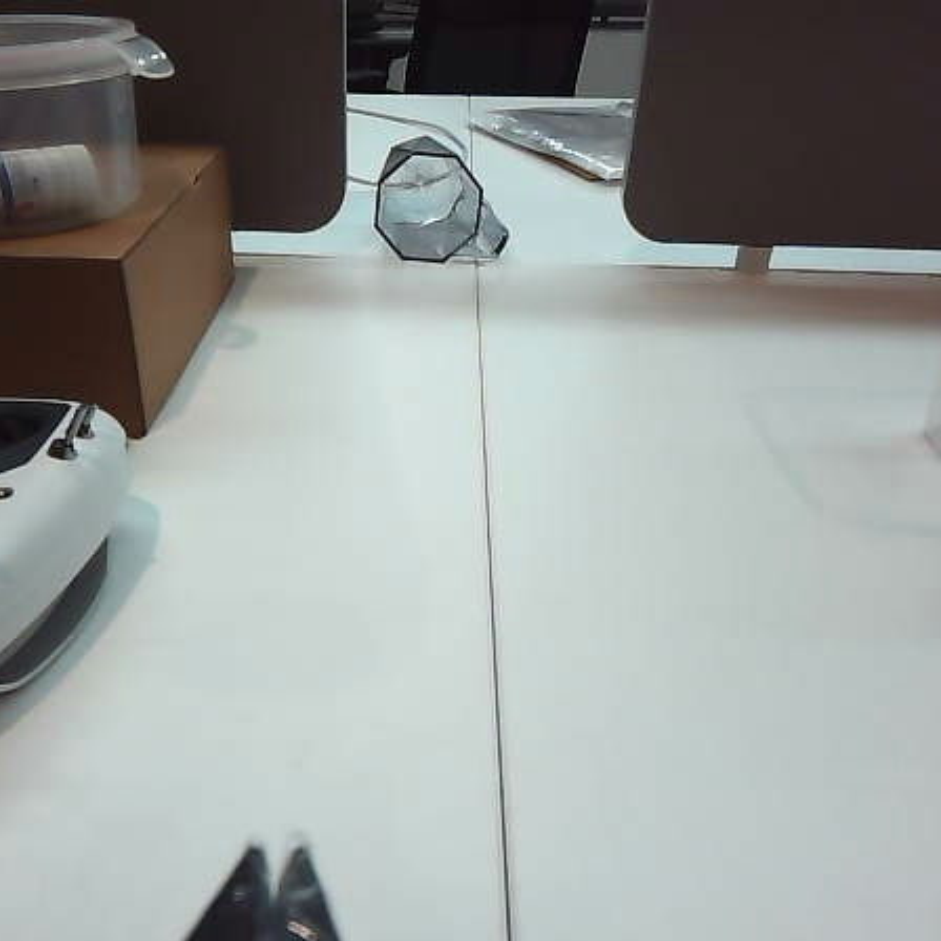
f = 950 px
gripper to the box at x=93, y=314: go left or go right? Left
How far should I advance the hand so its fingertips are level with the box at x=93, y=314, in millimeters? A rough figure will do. About 270 mm
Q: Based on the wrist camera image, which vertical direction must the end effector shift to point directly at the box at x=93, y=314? Up
